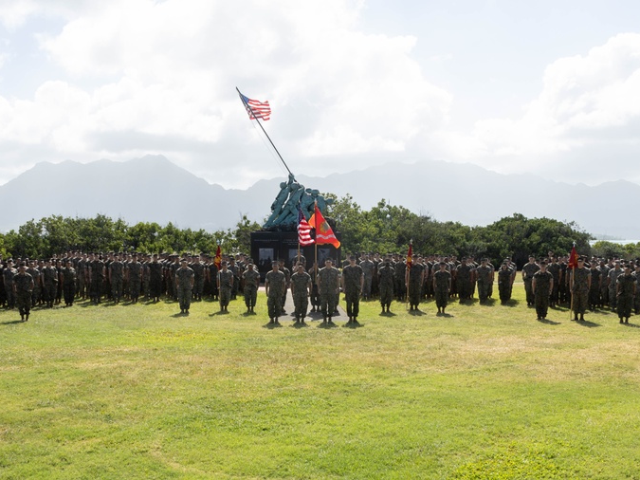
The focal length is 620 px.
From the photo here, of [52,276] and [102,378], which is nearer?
[102,378]

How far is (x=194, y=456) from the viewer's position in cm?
707

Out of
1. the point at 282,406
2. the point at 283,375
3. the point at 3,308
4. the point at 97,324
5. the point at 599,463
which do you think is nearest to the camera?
the point at 599,463

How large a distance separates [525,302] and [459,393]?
14.3 metres

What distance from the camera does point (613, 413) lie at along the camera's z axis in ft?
28.1

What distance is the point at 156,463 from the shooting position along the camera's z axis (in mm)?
6874

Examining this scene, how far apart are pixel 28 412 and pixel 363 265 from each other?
1516 cm

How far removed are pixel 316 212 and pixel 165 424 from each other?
11328mm

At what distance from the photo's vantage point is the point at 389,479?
6489 mm

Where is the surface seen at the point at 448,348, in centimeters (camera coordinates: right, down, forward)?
(270, 228, 1310)

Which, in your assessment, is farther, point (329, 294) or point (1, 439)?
point (329, 294)

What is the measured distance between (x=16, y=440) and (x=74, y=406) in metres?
1.35

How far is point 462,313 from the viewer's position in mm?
19360

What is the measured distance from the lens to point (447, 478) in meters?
6.54

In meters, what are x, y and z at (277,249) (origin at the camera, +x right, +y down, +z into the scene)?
(-2.04, 0.43, 29.51)

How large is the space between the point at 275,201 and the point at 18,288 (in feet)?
53.4

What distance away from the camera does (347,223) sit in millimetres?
46833

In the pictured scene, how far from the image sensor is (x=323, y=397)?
925 centimetres

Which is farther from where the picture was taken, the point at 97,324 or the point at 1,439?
the point at 97,324

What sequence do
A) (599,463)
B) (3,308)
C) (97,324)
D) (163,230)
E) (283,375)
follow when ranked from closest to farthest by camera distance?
(599,463) → (283,375) → (97,324) → (3,308) → (163,230)

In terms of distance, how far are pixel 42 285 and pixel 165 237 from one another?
21.9 metres

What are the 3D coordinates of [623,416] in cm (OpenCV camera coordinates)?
(403, 235, 838)

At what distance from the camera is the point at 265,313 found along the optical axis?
19.1 meters
